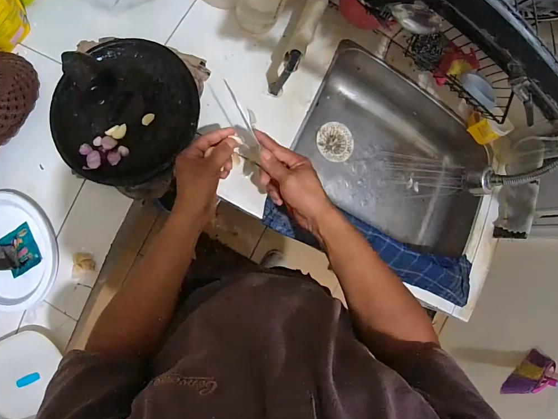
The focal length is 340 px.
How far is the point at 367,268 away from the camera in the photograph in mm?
417

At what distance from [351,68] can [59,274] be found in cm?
74.3

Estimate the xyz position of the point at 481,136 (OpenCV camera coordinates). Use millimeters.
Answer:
(492, -154, 706)

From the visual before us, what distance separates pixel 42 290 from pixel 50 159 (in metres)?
0.23

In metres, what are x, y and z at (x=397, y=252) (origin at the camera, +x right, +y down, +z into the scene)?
(0.240, 0.088, 0.656)

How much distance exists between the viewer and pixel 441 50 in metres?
0.52

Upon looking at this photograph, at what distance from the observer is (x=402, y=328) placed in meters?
0.39

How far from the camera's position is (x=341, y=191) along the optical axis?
77.3 cm

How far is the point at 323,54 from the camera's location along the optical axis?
623 mm

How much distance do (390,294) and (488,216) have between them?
50.2 cm

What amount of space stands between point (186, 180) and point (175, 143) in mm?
119

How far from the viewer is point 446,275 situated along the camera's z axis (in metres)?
0.68

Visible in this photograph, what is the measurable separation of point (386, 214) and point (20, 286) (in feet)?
2.58

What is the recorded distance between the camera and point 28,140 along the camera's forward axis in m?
0.48

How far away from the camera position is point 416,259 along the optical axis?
66.8cm

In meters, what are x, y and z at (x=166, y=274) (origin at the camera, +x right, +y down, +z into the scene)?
(-0.135, 0.082, 0.400)

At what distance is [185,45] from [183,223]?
0.35 m

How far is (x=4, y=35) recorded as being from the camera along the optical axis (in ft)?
1.34
